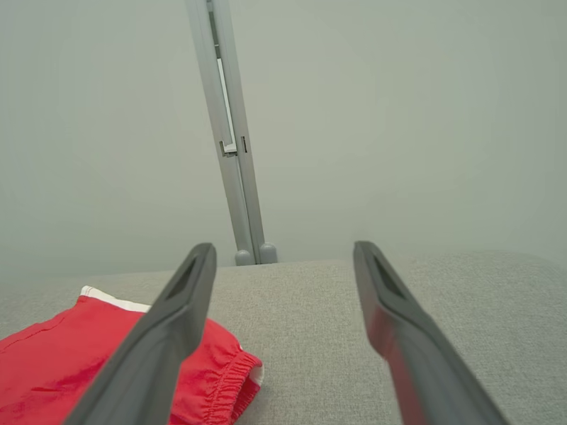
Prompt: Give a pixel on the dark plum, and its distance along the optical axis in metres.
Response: dark plum not found

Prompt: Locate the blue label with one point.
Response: not in this picture

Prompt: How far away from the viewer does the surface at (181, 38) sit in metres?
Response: 0.639 m

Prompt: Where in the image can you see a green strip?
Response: green strip not visible

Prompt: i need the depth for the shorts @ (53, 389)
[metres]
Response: 0.284 m

